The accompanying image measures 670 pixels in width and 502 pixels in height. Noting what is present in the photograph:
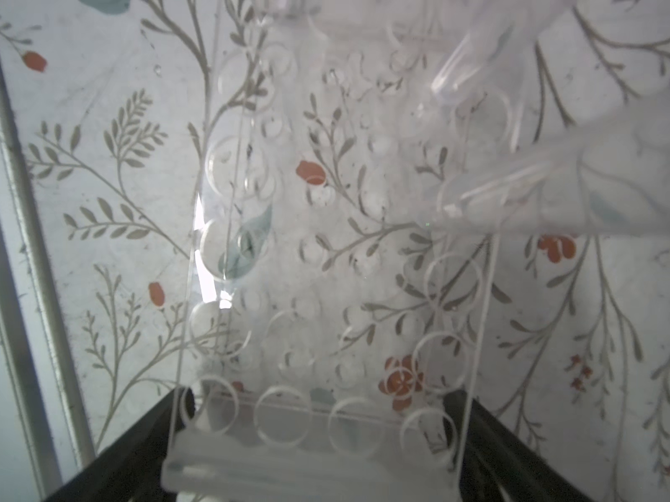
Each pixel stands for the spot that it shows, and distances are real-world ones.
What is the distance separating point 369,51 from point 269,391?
120 millimetres

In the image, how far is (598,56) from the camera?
10.1 cm

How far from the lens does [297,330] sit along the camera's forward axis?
104mm

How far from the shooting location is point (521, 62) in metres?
0.100

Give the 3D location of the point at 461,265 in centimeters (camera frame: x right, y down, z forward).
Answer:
(4.5, 0.5, 10.5)

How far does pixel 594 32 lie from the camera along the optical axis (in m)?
0.100

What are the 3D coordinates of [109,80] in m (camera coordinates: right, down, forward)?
(-0.080, -0.056, 0.093)

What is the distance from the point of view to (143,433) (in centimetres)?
7.0

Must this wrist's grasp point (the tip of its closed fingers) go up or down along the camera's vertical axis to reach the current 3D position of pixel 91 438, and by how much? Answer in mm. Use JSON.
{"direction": "down", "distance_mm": 19}

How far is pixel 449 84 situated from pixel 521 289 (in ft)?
0.241

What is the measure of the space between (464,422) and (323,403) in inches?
1.87

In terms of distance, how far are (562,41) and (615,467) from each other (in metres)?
0.148

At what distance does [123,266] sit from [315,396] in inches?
3.32

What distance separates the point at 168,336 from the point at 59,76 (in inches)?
3.74

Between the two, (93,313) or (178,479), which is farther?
(93,313)

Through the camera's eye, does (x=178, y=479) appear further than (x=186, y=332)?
No

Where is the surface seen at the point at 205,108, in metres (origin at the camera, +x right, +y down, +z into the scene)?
(-0.046, -0.047, 0.096)

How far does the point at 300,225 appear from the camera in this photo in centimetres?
10.1

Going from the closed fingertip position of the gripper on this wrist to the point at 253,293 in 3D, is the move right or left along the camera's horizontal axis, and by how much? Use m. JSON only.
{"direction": "left", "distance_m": 0.024}

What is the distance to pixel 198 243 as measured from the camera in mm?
99

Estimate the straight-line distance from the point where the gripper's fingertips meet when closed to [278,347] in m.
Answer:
0.023

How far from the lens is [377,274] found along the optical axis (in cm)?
10.4

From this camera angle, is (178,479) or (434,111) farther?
(434,111)

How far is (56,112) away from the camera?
9.3 cm

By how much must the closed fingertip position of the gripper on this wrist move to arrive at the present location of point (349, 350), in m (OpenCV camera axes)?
(0.011, -0.014, 0.010)
